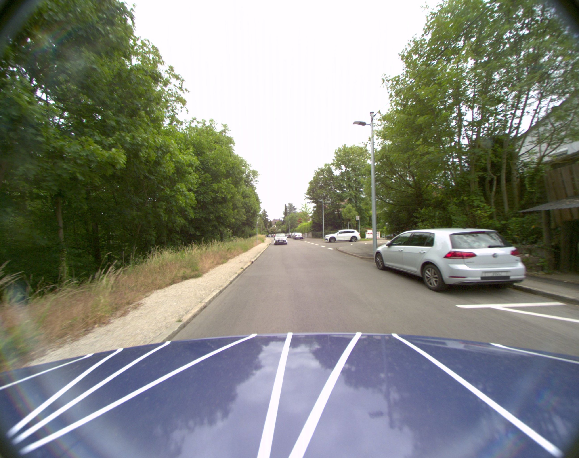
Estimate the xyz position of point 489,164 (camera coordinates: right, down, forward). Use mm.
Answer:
(7880, -2634, 8049)

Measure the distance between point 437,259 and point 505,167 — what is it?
587 centimetres

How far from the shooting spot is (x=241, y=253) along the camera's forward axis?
14.9 meters

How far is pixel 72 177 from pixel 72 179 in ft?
0.25

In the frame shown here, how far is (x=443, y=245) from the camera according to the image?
4.61m

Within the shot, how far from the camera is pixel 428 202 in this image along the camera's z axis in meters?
12.4

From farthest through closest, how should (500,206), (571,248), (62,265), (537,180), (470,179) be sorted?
(62,265) → (500,206) → (470,179) → (537,180) → (571,248)

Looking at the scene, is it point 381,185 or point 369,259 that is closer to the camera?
point 369,259

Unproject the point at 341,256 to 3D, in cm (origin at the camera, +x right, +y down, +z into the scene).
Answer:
(316, 153, 1257)

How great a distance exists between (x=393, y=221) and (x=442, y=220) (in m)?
4.26

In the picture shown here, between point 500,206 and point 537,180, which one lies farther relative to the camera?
point 500,206

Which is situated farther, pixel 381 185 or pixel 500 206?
pixel 381 185

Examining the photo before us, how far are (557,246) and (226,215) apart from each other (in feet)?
52.4

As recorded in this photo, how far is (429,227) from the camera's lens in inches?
418

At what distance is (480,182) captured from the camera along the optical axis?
27.5 ft

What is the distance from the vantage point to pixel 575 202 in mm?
5431

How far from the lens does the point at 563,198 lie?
6.23 meters

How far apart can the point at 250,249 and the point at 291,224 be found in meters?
60.9

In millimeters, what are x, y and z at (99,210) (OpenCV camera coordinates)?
(-9025, -978, 9627)

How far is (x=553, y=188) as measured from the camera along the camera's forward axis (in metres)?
6.44

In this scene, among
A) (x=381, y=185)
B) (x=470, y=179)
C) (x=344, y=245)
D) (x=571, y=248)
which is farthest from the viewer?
(x=344, y=245)

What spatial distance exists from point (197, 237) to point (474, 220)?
15.9 meters

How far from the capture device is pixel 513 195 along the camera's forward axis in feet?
24.8
